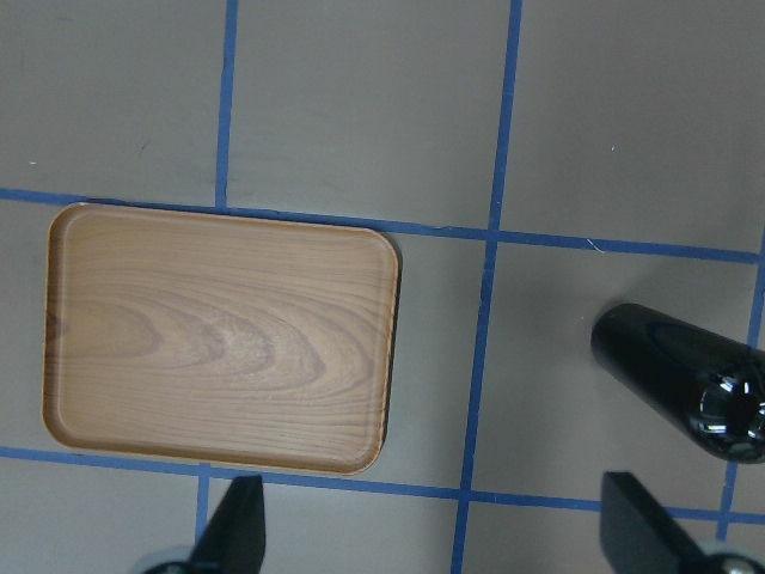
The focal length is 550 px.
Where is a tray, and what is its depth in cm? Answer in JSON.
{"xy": [210, 337], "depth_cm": 50.3}
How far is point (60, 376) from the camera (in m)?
0.507
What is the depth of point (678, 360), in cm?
35.5
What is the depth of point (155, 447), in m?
0.514
